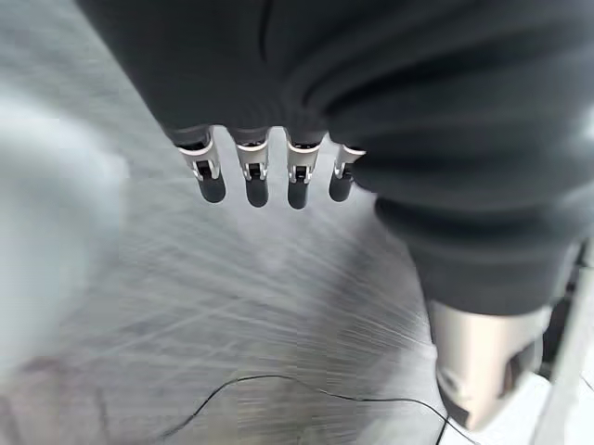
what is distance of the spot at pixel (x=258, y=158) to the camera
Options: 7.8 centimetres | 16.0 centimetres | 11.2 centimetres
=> 16.0 centimetres
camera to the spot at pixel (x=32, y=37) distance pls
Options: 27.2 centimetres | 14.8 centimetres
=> 27.2 centimetres
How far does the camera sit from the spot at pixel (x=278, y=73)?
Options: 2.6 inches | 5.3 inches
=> 2.6 inches
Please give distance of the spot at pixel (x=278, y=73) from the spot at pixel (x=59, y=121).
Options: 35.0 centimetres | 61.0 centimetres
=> 35.0 centimetres
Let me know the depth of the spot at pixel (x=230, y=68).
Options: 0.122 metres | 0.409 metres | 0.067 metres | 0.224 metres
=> 0.067 metres
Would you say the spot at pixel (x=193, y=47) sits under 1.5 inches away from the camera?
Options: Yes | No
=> No
